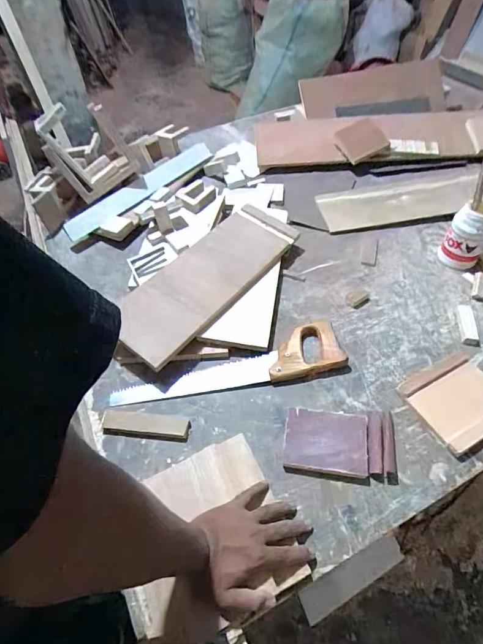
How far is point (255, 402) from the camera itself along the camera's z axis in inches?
25.83

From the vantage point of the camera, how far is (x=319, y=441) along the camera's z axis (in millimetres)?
590

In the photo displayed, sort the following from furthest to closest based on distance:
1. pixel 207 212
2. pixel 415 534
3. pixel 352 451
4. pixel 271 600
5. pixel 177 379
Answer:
1. pixel 415 534
2. pixel 207 212
3. pixel 177 379
4. pixel 352 451
5. pixel 271 600

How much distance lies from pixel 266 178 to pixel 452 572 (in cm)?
131.1

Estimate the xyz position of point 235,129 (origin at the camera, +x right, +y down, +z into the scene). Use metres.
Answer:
(-0.020, -0.647, 1.265)

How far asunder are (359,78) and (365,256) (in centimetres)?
68.1

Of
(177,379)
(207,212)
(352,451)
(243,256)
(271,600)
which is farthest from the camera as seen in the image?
(207,212)

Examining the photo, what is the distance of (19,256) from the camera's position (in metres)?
0.17

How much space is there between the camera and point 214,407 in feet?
2.16

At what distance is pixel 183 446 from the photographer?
616 mm

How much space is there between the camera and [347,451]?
1.886 ft

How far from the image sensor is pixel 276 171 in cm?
108.0

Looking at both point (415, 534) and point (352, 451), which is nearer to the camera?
point (352, 451)

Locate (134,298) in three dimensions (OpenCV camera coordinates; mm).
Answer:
(-209, -45, 733)

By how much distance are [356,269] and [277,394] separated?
0.35m

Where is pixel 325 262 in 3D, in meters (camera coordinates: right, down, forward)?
(0.190, -0.135, 0.852)

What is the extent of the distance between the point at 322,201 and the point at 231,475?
2.393 ft

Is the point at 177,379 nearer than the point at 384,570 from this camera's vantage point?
Yes

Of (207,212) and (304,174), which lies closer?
(207,212)

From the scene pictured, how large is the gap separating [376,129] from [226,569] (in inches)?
45.26

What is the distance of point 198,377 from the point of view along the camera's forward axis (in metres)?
0.69

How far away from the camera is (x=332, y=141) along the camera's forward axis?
1107mm

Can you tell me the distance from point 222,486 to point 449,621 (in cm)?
103.3
